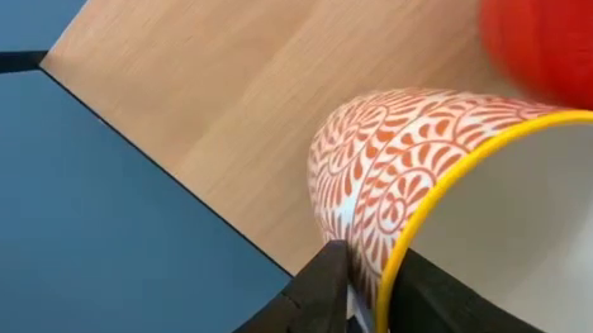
The surface at 408,271 sits 3.2 in from the camera.
The z-distance from the camera to the surface at 485,9 is 6.6 in.
Depth-wise, of the surface at 431,85 and the surface at 484,312, the nearer is the surface at 484,312.
The depth of the surface at 383,181 is 3.8 in.
Looking through the camera, the surface at 44,300 is about 10.9 in away.
From the viewpoint of this photo, the surface at 516,322 is 2.4 in away.
The Euclidean distance from the surface at 44,300 to the surface at 431,85 measures 10.9 in.
